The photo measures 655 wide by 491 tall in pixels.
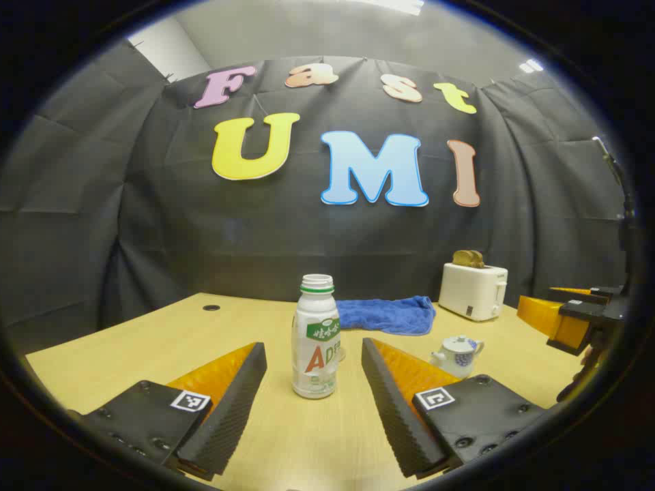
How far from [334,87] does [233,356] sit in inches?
41.25

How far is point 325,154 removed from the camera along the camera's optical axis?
704 millimetres

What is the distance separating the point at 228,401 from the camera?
0.205 ft

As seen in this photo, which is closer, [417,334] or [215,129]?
[417,334]

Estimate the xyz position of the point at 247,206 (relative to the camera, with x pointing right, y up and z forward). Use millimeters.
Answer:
(-267, 149, 686)

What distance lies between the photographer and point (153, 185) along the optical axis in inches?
25.15

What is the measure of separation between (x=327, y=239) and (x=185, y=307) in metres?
0.54

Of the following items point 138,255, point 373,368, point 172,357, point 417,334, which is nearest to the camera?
point 373,368

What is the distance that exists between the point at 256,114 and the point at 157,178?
0.50 meters

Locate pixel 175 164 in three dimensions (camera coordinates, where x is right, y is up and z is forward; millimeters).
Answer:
(-594, 372, 653)

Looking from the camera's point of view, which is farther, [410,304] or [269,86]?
[269,86]

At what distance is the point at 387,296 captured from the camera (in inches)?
28.21

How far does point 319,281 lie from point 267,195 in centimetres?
53.8

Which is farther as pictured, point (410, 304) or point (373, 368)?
point (410, 304)

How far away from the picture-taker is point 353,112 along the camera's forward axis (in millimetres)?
709

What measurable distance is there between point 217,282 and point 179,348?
15.91 inches

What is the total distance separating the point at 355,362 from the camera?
34.8cm

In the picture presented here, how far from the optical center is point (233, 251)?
0.69m

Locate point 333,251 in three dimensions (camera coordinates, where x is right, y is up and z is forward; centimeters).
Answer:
(1.9, -2.1, 70.7)

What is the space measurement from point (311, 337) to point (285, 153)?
68.4cm

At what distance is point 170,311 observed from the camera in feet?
1.70

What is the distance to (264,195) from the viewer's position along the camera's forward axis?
69.0 centimetres

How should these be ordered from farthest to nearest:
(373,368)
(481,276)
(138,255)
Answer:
(138,255), (481,276), (373,368)
